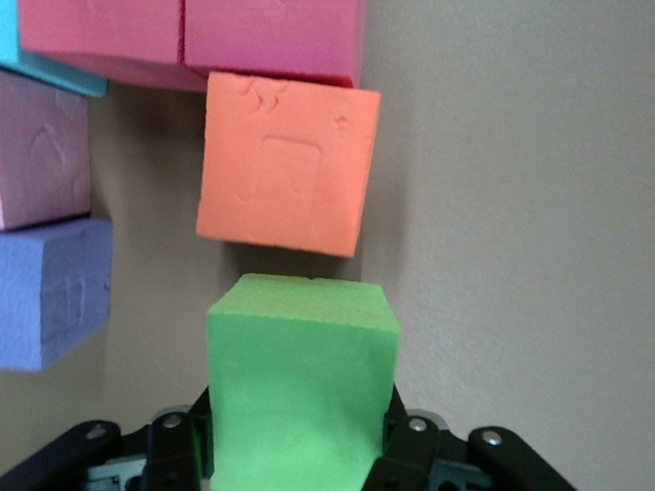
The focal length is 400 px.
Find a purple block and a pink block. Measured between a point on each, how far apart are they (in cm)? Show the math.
Purple block: at (50, 292), depth ≈ 16.7 cm
Pink block: at (42, 148), depth ≈ 17.2 cm
Gap in the image plane ≈ 6.3 cm
Depth gap = 17.2 − 16.7 = 0.5 cm
Distance = √(gap in the image plane² + depth gap²) = √(6.3² + 0.5²) = 6.3 cm
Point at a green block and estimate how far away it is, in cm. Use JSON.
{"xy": [300, 384], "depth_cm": 12.3}
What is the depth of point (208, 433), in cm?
12.5
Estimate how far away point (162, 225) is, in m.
0.211
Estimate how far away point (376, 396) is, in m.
0.123
